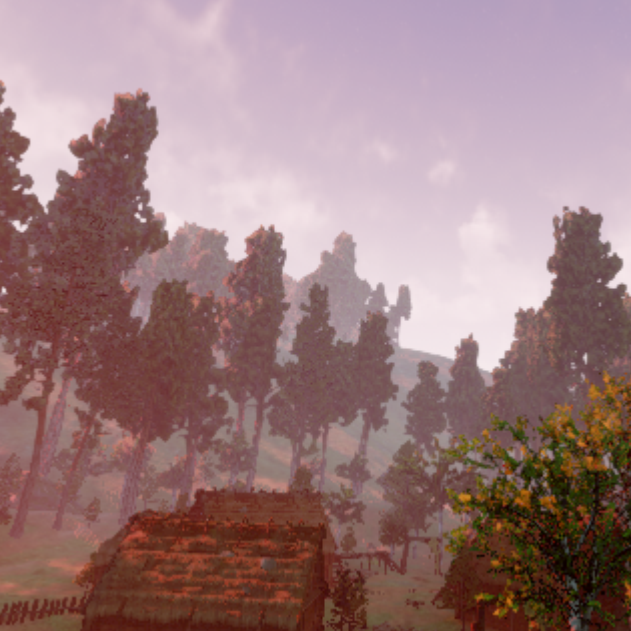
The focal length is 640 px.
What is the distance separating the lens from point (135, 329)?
85.4 meters

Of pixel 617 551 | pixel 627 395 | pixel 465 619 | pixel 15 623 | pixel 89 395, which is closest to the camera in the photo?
pixel 617 551

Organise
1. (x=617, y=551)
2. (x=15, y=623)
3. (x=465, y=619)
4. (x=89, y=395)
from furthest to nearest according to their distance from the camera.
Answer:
(x=89, y=395), (x=465, y=619), (x=15, y=623), (x=617, y=551)

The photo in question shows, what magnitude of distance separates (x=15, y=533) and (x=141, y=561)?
1476 inches

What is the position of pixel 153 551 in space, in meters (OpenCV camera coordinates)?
(-9.24, 14.18, 44.98)

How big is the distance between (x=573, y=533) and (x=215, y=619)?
28222 mm

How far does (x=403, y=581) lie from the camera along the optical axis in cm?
6782

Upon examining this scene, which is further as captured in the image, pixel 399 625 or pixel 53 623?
pixel 399 625

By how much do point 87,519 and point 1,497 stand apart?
939 centimetres

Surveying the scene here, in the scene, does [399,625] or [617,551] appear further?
[399,625]

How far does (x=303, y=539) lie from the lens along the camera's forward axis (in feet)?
146

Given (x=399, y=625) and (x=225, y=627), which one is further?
(x=399, y=625)

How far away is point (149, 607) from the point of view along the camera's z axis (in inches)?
1643

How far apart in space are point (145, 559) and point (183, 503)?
32.0 m

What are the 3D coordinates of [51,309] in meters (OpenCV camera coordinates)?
(-26.30, -1.43, 73.82)

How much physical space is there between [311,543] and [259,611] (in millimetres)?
5067

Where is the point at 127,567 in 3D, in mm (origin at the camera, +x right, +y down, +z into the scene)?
(-10582, 14818, 44430)

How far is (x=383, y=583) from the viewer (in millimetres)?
65968

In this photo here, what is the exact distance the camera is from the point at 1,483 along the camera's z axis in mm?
82739

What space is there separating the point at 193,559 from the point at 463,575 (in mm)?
19995

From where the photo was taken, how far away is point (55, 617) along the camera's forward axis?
1954 inches

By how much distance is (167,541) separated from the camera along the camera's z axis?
149 ft

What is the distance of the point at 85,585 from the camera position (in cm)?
6065
